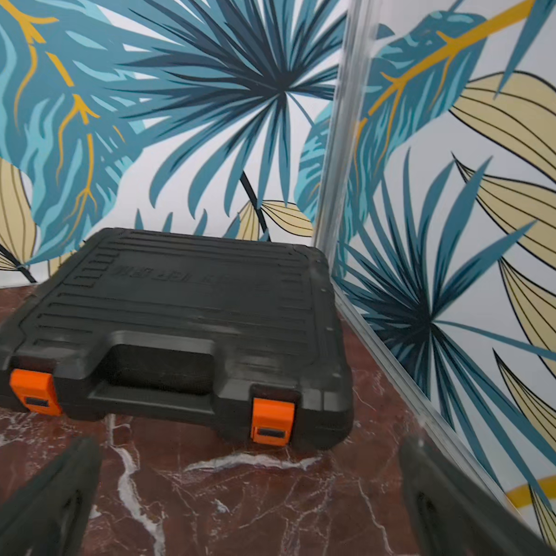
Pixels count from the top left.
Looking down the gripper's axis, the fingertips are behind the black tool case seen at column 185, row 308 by 23.6 cm.
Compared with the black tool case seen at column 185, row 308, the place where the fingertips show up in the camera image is lower.
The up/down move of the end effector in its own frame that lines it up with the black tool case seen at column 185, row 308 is 10.4 cm down.
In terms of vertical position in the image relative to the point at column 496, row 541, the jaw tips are further up.
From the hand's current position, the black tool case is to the left.
